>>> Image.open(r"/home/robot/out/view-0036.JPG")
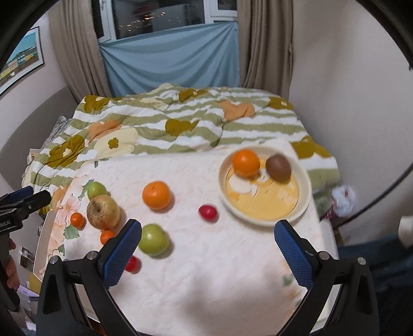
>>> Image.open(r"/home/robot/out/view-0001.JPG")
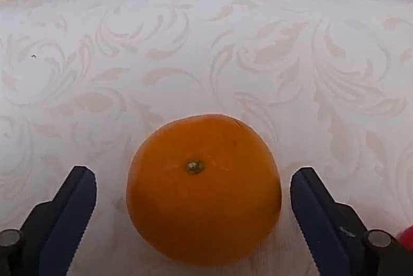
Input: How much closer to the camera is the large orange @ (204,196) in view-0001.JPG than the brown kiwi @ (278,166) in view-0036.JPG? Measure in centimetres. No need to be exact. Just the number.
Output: 21
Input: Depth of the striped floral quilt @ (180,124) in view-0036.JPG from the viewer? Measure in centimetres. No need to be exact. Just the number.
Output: 76
